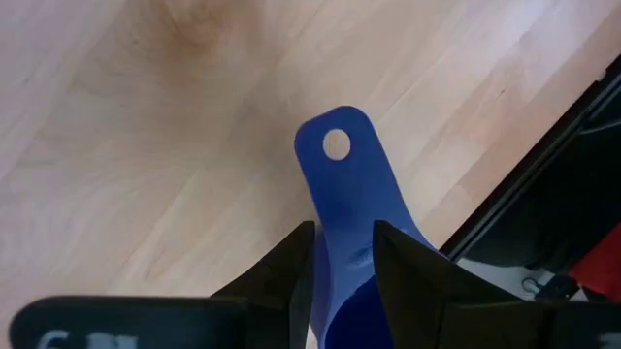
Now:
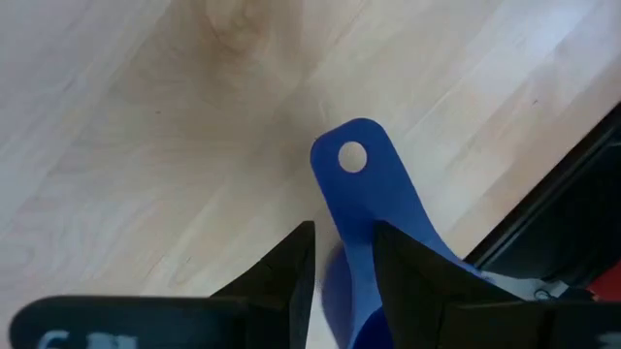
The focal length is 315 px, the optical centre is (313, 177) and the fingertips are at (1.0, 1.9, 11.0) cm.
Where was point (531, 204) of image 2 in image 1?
[503, 193]
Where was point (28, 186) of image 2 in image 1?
out of view
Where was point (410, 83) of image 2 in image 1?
[378, 74]
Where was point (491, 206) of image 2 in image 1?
[465, 195]
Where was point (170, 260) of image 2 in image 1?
[144, 251]
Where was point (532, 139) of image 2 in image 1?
[501, 128]
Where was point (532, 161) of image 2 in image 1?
[502, 150]
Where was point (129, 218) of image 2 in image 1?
[99, 211]
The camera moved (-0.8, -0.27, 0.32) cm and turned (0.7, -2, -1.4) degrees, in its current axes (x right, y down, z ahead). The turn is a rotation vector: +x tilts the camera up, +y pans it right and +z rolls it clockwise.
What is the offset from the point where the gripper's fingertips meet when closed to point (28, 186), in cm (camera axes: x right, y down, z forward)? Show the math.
Match in image 1: out of view, so can't triangulate
Depth: about 9.3 cm
Right of the camera: about -8.6 cm
Down from the camera: about 0.3 cm
Offset = (right, down, depth) - fingertips = (-8.6, 0.3, 9.3) - (1.0, 1.9, 11.0) = (-9.6, -1.6, -1.7) cm
Would the fingertips close on that exact spot? no
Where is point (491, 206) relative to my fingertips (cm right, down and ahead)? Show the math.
Match in image 1: (465, 195)
Lens distortion: small
With the camera's turn undone = (465, 195) rotated by (-0.7, 2, 1.4) degrees = (478, 203)
Parallax in x = 478 - 491 = -13 px
Pixels from centre = 478 - 313 = 165 px
Depth = (focal length * move right - pixels from centre * move ahead) / parallax = (315 * (-0.8) - 165 * 0.32) / (-13) = (-252 - 52.8) / (-13) = -304.8 / (-13) = 23.4 cm
Right of the camera = (x - centre x) * depth / focal length = (491 - 313) * 23.4 / 315 = 13.2 cm
Down from the camera = (y - centre y) * depth / focal length = (206 - 177) * 23.4 / 315 = 2.2 cm
Offset = (right, down, depth) - fingertips = (13.2, 2.2, 23.4) - (1.0, 1.9, 11.0) = (12.2, 0.3, 12.4) cm
Would the fingertips close on that exact spot? no
